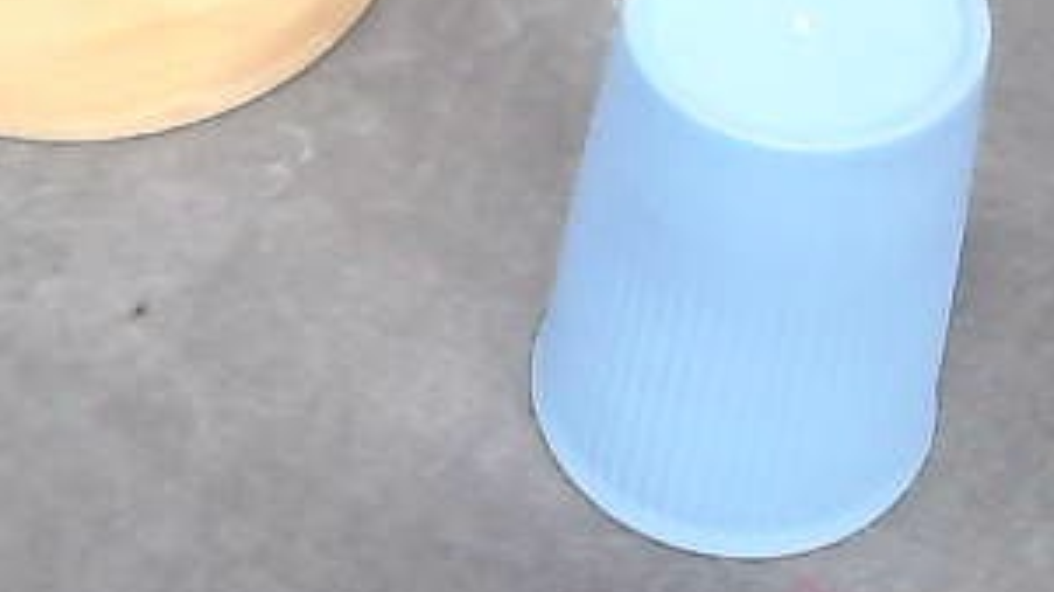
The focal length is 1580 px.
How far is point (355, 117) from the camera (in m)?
0.384
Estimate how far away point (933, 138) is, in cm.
24.0
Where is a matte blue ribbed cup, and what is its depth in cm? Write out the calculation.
Position in the image: (744, 334)
Endpoints: (576, 195), (957, 252)
Apparent size = sqrt((957 - 576)^2 + (252 - 195)^2) = 385 px
Physical size: about 6.5 cm
Distance = focal length * physical size / apparent size = 1580 * 6.5 / 385 = 26.7 cm
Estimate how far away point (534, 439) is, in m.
0.331
